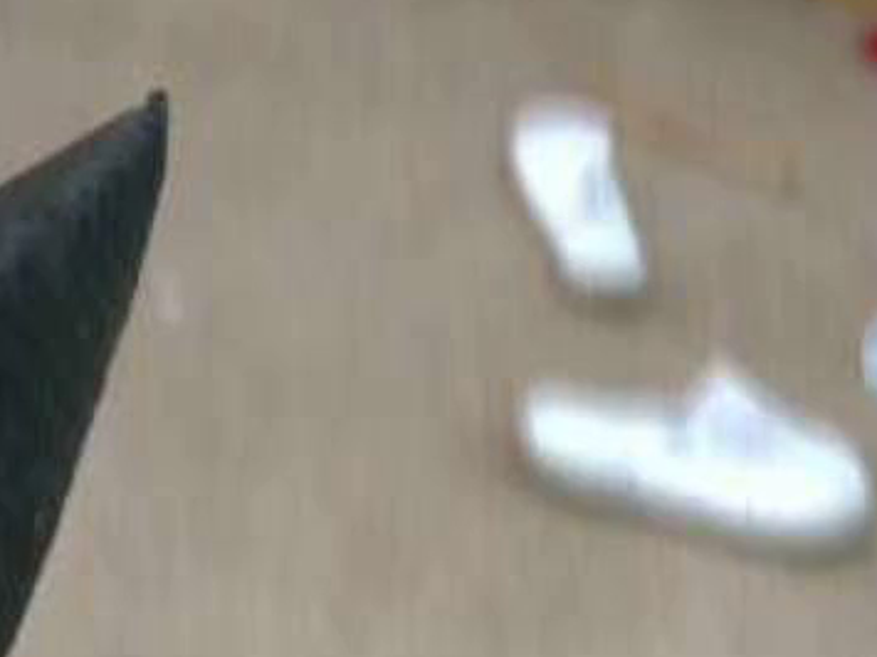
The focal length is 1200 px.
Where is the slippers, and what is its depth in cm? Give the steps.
Pixel: (700, 458)
Edges: (521, 401), (872, 492)
Apparent size = √((872 - 521)² + (492 - 401)²) = 363 px
Actual size ≈ 26.6 cm
Distance from the camera = focal length × actual size / apparent size = 1200 × 26.6 / 363 = 87.9 cm
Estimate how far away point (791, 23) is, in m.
1.68
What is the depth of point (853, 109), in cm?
149.0
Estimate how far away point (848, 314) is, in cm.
112.2
